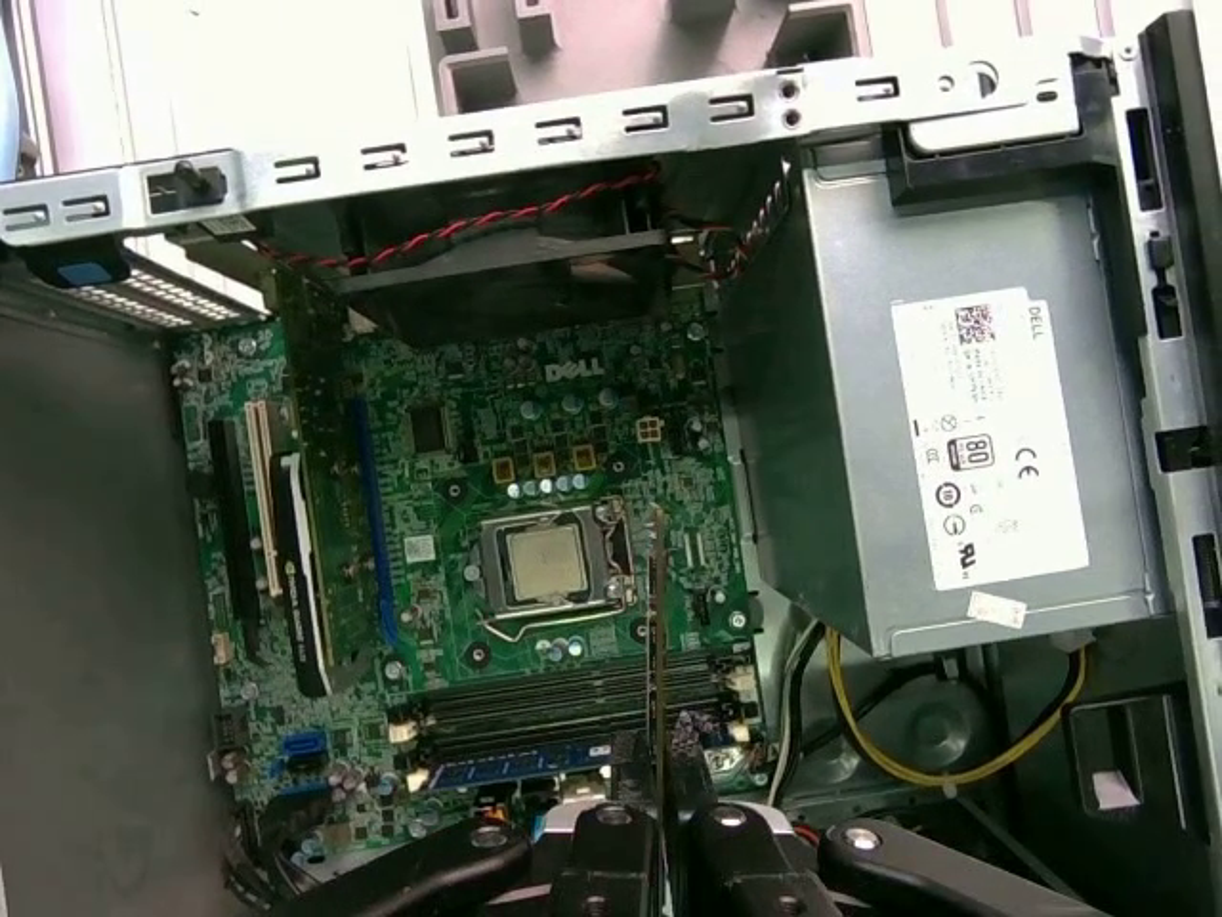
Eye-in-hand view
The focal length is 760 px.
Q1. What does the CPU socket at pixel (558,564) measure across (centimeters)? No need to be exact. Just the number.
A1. 7

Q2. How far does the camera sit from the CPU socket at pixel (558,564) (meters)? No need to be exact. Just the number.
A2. 0.34

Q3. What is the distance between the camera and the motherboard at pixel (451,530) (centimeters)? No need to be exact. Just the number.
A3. 34

